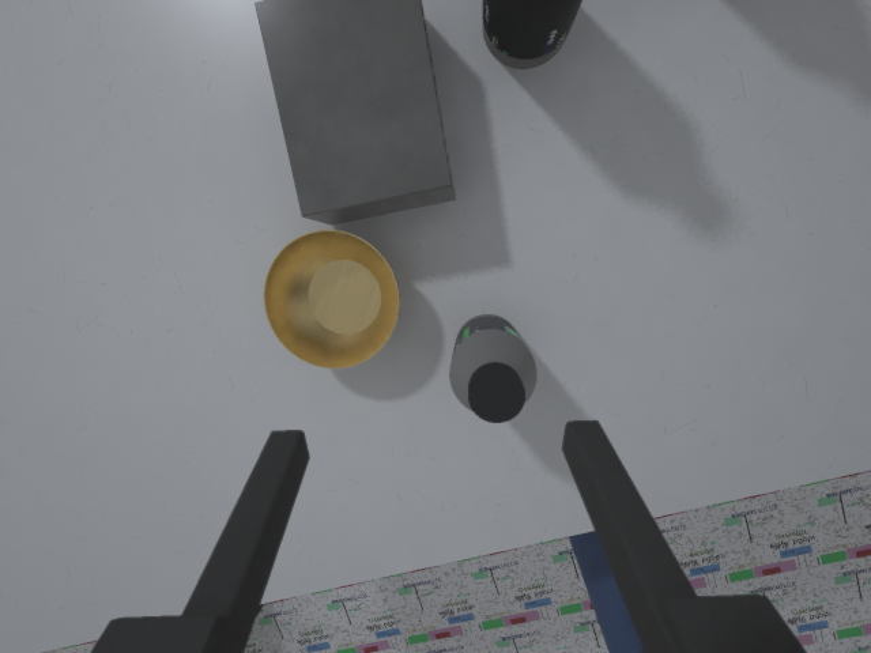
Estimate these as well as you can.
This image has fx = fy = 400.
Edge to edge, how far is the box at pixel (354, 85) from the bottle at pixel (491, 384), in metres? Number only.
0.095
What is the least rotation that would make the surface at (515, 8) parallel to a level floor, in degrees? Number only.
90
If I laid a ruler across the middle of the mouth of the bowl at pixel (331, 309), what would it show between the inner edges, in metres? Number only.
0.103
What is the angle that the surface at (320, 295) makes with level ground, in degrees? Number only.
0
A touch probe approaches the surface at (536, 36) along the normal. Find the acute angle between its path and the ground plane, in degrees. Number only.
0
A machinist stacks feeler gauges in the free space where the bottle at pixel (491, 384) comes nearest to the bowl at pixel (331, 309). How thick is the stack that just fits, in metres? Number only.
0.047
